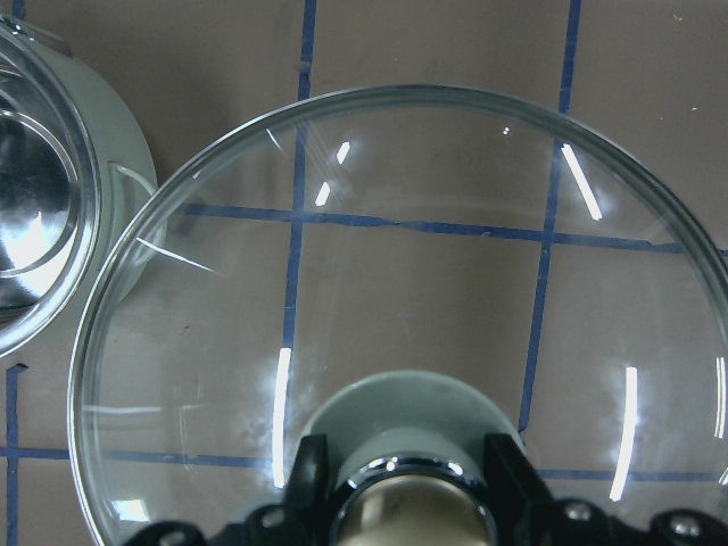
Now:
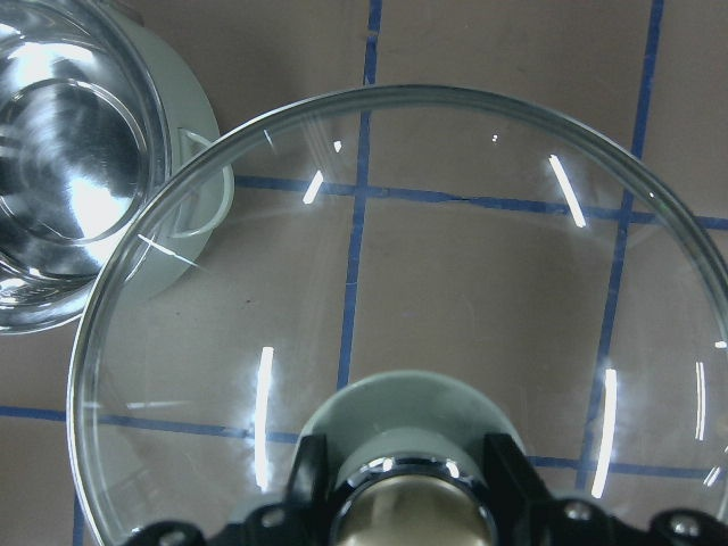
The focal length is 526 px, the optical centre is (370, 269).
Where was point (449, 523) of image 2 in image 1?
moved
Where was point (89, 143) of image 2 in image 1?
[16, 173]
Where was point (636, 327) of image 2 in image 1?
[561, 340]
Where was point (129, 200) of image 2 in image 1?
[60, 229]
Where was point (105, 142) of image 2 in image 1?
[33, 172]
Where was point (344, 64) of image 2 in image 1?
[278, 93]
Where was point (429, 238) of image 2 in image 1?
[365, 261]
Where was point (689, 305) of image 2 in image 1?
[608, 318]
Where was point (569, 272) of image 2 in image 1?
[498, 290]
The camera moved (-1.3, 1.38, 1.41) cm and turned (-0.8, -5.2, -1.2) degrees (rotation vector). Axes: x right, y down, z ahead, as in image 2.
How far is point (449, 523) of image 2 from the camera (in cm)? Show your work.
Match in image 1: it moved, so can't triangulate
Depth by eye ≈ 12.1 cm
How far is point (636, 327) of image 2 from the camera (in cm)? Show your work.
Match in image 1: (561, 340)
Lens distortion: small
With the camera's turn undone = (561, 340) rotated by (0.8, 5.2, 1.2) degrees = (615, 340)
Shift in x = 615 − 636 = -21 px
Pixels from centre = 615 − 370 = 245 px
Depth = (focal length × move right − pixels from centre × move ahead) / shift = (526 × (-1.3) − 245 × 1.41) / (-21) = (-683.8 − 345.45) / (-21) = -1029.25 / (-21) = 49.0 cm
